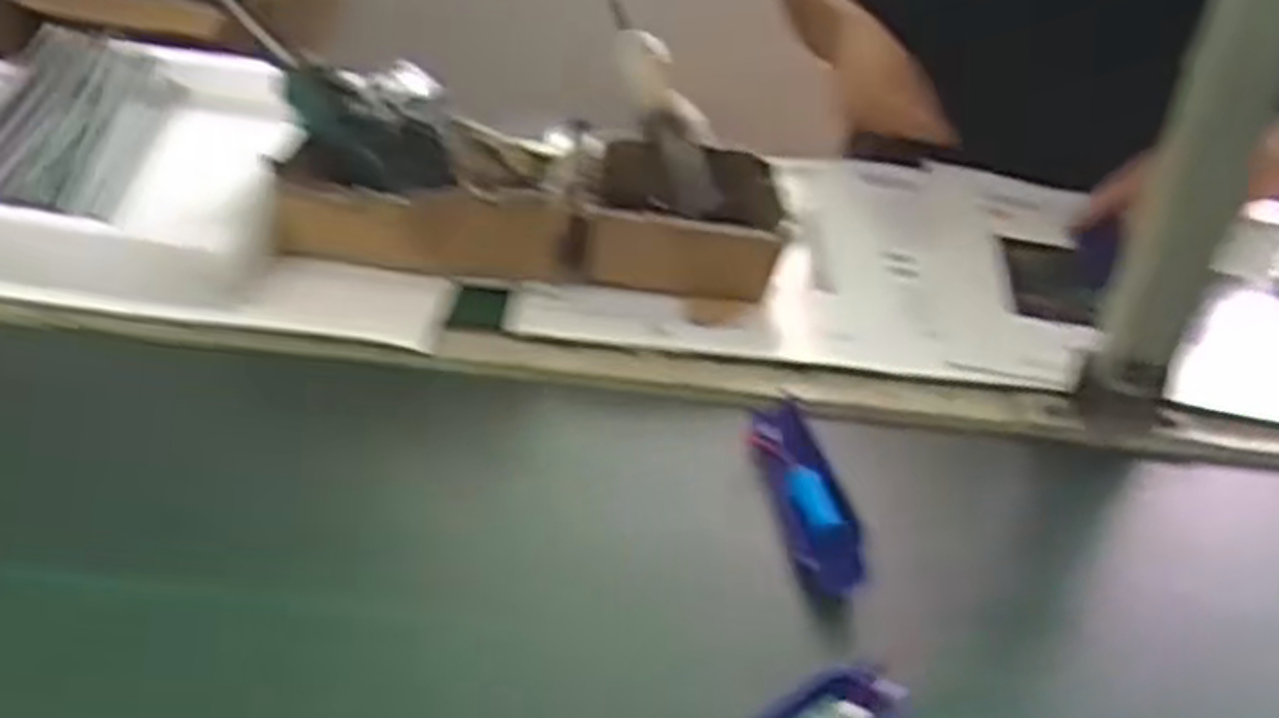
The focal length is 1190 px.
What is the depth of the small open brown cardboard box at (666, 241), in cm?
91.7
